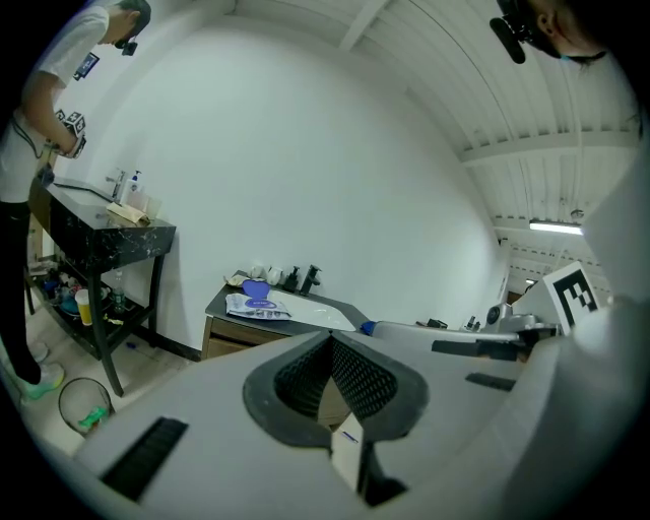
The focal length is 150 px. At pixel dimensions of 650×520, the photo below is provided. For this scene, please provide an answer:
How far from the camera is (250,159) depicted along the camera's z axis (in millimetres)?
718

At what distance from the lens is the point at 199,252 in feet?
2.300

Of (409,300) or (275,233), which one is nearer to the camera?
(275,233)

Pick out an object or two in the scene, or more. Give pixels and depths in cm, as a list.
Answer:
- pack (260, 305): 46.7 cm

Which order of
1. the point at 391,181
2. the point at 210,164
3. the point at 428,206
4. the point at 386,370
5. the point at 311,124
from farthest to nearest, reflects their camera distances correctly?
the point at 428,206, the point at 391,181, the point at 311,124, the point at 210,164, the point at 386,370

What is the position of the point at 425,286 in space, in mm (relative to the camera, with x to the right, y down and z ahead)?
(943, 276, 1316)

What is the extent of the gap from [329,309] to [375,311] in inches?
19.32

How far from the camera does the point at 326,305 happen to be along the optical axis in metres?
0.892

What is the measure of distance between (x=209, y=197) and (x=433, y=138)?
1970 millimetres

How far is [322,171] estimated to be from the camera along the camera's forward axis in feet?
2.828

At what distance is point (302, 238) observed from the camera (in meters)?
0.886

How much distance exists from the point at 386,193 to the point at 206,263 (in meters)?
1.246

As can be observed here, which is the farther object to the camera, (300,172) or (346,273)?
(346,273)

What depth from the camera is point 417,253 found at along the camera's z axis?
1.215m

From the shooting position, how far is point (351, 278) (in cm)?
104.0

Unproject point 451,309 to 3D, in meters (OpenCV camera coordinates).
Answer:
(1.600, 0.657, 1.600)

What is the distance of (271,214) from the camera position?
0.809m

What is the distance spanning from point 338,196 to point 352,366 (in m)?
0.957
